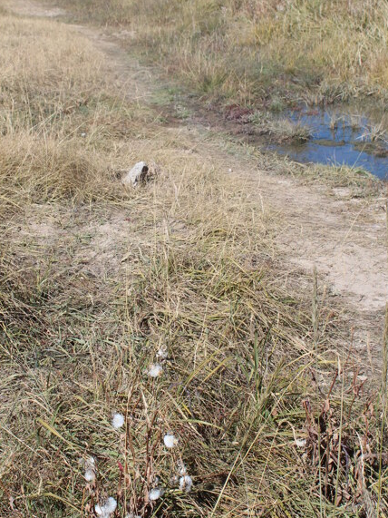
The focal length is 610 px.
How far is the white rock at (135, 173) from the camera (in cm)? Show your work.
Endpoints: (146, 164), (125, 186)
Actual size: about 21.4 cm
Size in pixels = sqrt((146 - 125)^2 + (186 - 164)^2) = 30 px
Distance = focal length * actual size / size in pixels = 610 * 21.4 / 30 = 435.1 cm
